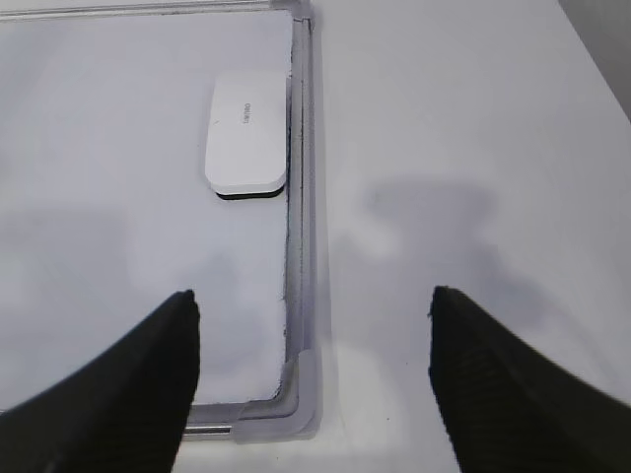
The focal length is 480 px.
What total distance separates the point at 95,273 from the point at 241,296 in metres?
0.11

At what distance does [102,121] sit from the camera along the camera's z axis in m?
0.45

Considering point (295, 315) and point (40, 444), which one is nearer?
point (40, 444)

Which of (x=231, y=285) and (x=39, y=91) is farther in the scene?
(x=39, y=91)

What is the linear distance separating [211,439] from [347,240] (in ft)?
0.53

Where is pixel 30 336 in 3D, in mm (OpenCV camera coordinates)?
(-190, 78, 323)

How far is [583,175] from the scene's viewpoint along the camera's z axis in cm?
39.3

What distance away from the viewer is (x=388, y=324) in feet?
1.07

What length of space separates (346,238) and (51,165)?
260 millimetres

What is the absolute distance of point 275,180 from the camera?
1.206ft

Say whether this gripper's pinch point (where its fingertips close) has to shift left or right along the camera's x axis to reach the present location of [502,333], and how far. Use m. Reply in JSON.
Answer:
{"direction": "right", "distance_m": 0.037}

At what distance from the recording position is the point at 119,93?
46.8 cm

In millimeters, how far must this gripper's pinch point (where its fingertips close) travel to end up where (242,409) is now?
192

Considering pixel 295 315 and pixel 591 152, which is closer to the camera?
pixel 295 315

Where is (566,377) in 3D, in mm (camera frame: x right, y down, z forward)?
(41, 27, 81)

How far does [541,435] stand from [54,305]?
34.2 cm

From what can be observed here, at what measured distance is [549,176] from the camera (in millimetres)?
393

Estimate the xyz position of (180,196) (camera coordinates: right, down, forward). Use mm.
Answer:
(-110, -18, 389)

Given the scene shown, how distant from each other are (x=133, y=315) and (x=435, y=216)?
230 millimetres

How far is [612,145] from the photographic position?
0.41 m

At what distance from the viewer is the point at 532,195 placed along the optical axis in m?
0.38

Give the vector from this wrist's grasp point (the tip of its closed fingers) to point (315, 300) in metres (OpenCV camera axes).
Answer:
(-0.001, 0.031, 0.216)

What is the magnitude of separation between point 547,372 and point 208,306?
27.5 centimetres

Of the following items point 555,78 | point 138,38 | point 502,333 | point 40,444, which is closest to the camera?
point 40,444

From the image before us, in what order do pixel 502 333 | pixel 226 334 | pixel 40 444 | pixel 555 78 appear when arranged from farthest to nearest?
1. pixel 555 78
2. pixel 226 334
3. pixel 502 333
4. pixel 40 444

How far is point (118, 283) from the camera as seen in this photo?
1.130 ft

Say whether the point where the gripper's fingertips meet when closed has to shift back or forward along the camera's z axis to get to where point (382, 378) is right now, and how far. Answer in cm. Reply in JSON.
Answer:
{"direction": "forward", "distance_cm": 18.4}
